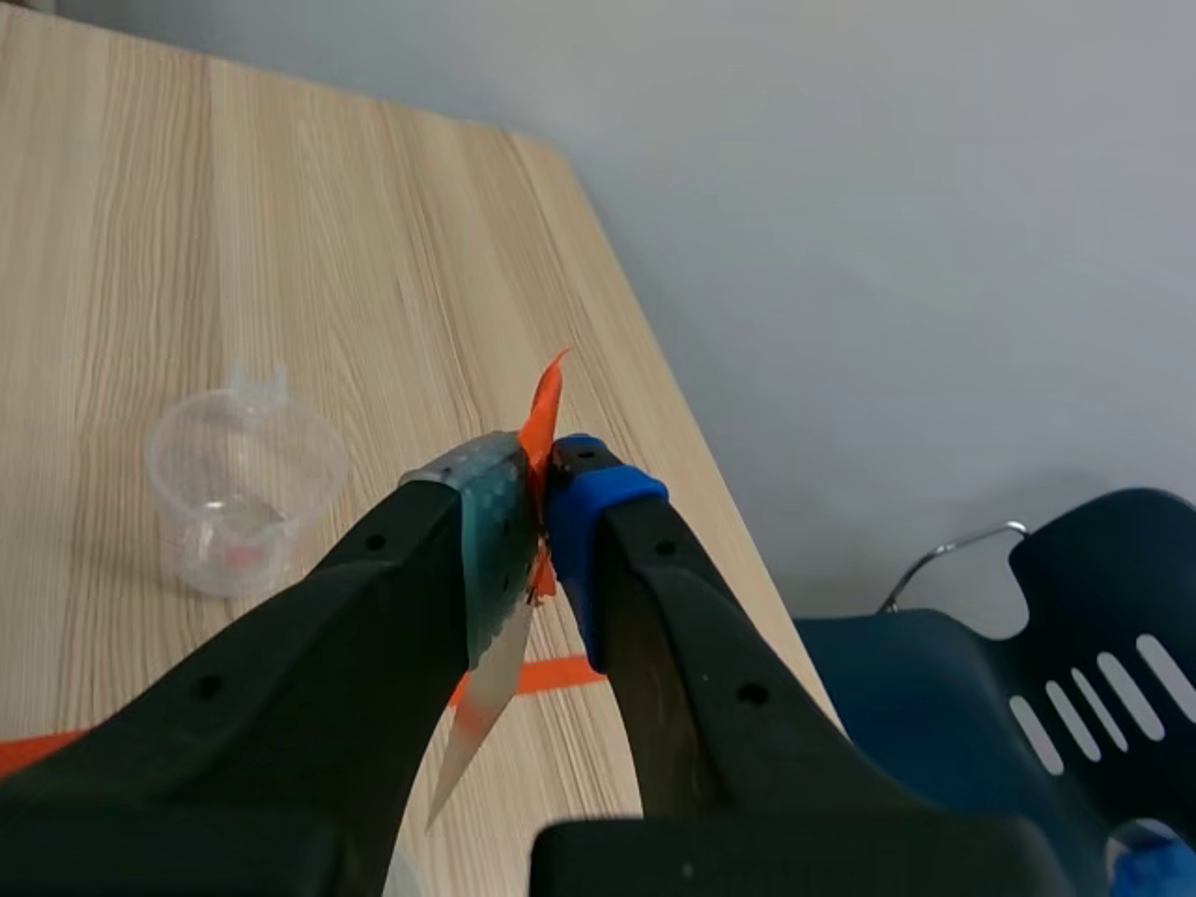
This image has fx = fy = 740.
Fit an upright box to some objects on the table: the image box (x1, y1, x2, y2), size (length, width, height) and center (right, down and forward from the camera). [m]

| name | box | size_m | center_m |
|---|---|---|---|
| clear plastic cup | [146, 366, 348, 598] | [0.119, 0.093, 0.087] | [-0.203, 0.022, 0.409] |

